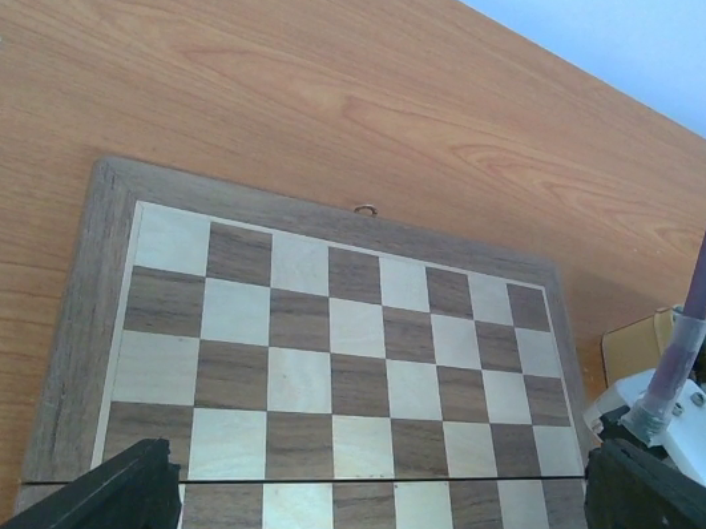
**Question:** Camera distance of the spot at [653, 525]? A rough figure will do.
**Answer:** 7 centimetres or so.

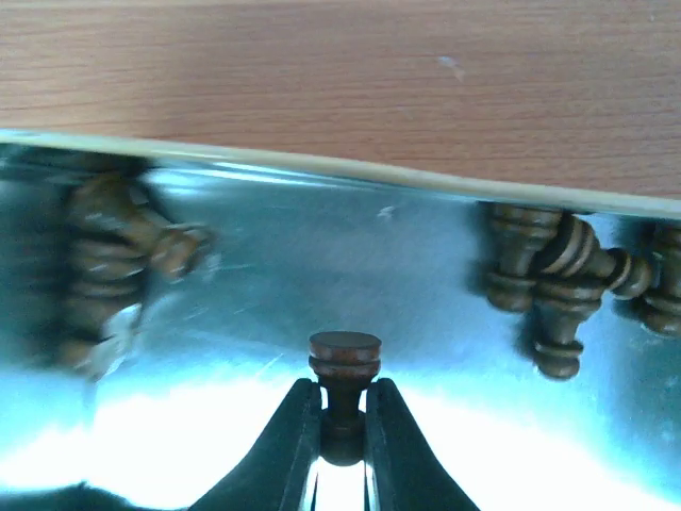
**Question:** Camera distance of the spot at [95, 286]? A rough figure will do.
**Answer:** 10 centimetres or so.

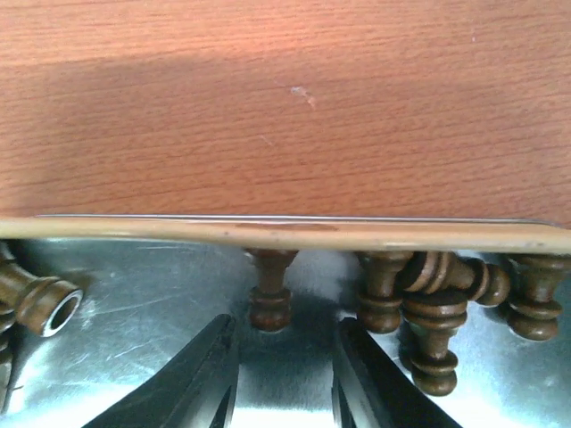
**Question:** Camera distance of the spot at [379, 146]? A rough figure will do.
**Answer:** 10 centimetres or so.

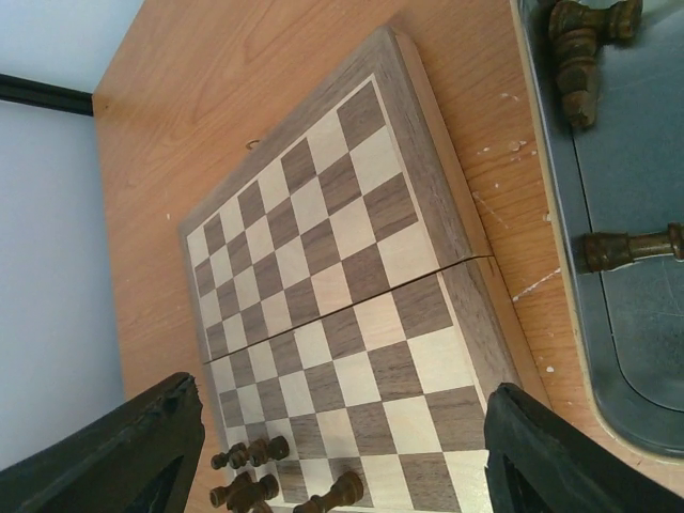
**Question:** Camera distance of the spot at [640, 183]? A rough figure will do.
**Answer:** 17 centimetres or so.

